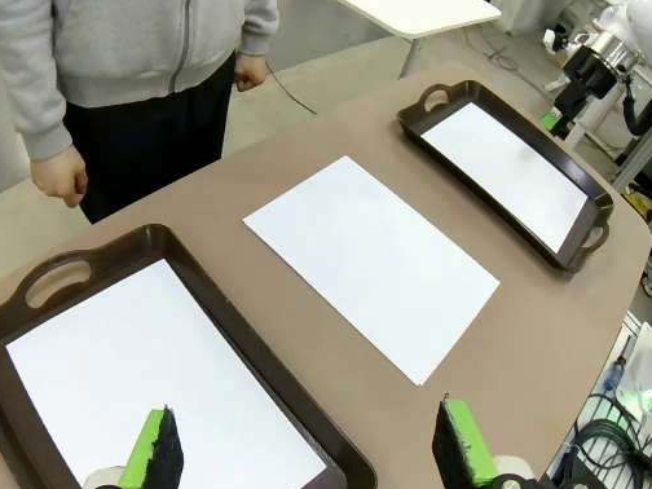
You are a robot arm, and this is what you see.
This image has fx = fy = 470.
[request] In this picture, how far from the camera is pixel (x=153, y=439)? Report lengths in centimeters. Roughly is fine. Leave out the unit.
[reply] 11
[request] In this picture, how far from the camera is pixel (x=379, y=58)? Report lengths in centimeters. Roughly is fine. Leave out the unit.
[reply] 272
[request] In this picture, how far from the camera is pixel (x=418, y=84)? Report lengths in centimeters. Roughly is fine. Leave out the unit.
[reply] 88
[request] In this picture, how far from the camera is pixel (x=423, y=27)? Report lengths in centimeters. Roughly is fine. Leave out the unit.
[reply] 110
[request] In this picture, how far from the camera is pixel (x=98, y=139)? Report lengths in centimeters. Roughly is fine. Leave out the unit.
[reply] 70
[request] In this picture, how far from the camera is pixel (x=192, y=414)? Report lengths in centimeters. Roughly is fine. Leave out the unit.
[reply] 43
